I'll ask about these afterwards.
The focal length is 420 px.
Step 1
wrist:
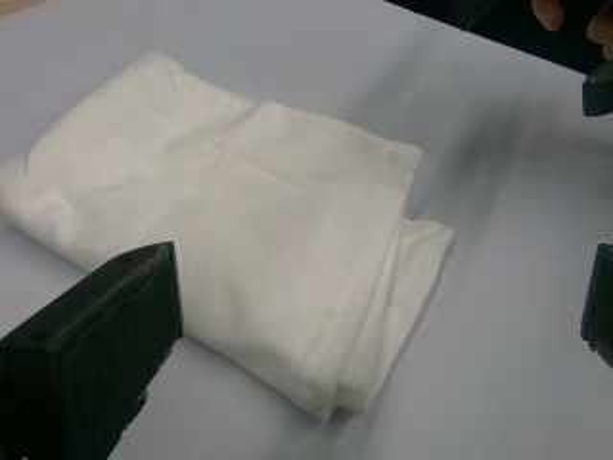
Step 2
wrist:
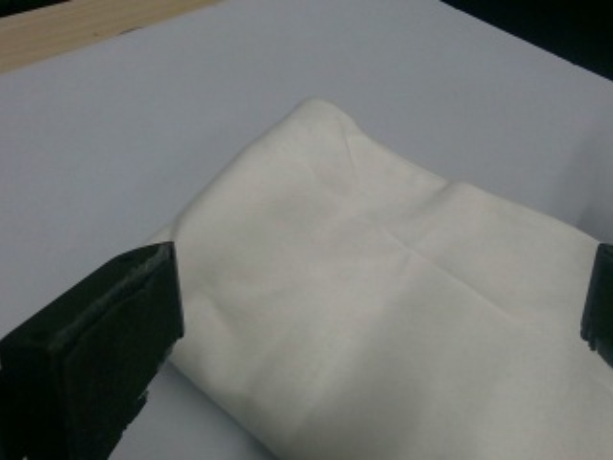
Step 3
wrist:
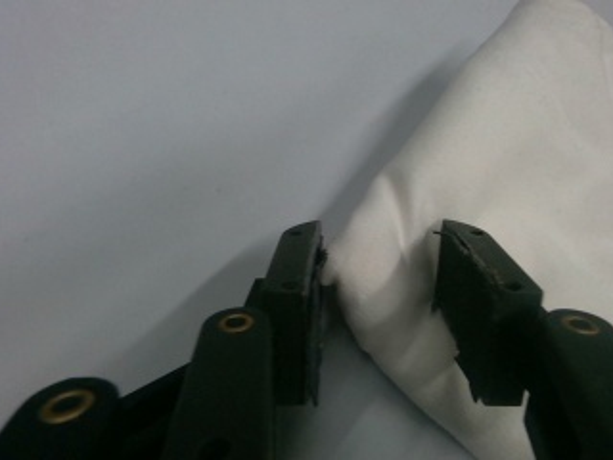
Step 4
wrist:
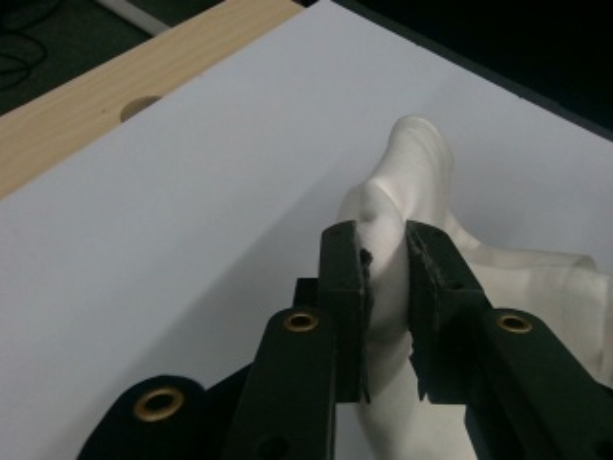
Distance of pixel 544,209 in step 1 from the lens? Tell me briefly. 26.9 centimeters.
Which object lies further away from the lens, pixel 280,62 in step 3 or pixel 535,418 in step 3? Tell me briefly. The more distant is pixel 280,62 in step 3.
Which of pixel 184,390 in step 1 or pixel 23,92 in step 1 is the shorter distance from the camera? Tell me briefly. Pixel 184,390 in step 1, it seems.
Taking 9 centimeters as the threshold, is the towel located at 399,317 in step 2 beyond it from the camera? Yes
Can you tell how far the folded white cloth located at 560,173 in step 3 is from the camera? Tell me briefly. 9.9 centimeters or so.
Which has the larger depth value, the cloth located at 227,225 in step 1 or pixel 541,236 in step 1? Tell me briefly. Pixel 541,236 in step 1.
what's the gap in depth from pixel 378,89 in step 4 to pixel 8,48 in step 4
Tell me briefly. About 103.9 centimeters further away.
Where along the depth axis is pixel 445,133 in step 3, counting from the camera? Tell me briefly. About 9.0 centimeters.
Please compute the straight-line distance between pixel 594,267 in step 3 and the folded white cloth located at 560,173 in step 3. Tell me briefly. Straight line: 2.4 centimeters.
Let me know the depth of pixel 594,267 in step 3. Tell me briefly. Pixel 594,267 in step 3 sits about 9.3 centimeters away.
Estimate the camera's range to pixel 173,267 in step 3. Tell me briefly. It's about 11.3 centimeters away.
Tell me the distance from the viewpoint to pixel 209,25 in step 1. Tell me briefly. Pixel 209,25 in step 1 sits about 37.2 centimeters away.
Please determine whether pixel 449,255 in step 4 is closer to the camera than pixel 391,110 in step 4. Yes
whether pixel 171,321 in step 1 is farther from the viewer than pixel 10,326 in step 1 No
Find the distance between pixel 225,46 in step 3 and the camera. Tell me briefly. Estimated at 15.7 centimeters.
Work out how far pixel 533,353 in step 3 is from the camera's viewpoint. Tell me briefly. About 6.2 centimeters.
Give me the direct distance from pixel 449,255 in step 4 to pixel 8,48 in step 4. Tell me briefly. Looks like 178.5 centimeters.
